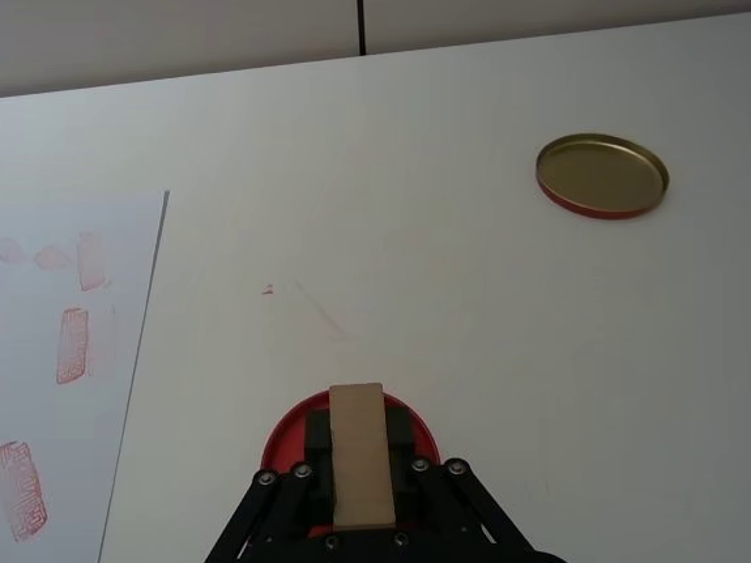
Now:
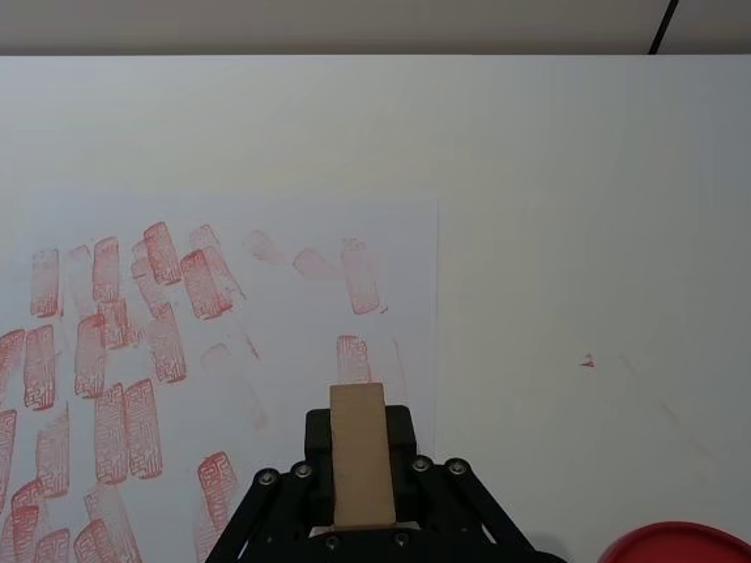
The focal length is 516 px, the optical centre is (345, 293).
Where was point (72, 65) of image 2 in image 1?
out of view
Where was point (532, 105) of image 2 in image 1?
[253, 103]
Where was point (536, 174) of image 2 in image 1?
[249, 157]
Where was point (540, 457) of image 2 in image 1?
[223, 375]
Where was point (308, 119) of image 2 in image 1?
[61, 140]
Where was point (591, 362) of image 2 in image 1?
[270, 290]
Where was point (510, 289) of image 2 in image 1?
[216, 249]
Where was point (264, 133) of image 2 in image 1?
[20, 157]
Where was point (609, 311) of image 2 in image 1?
[295, 253]
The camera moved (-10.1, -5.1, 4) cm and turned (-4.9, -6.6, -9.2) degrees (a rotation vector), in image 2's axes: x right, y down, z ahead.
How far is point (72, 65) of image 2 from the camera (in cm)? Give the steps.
In image 1: out of view, so can't triangulate
Depth by eye: about 33.5 cm
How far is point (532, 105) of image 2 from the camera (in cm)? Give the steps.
In image 1: (253, 103)
Lens distortion: small
With the camera's turn undone = (253, 103) rotated by (4.9, 6.6, 9.2) degrees = (347, 46)
Parallax in x = 347 - 532 = -185 px
Pixels from centre = 347 - 345 = 2 px
Depth = (focal length * move right - pixels from centre * move ahead) / parallax = (516 * (-10.1) - 2 * 4) / (-185) = (-5211.6 - 8) / (-185) = -5219.6 / (-185) = 28.2 cm
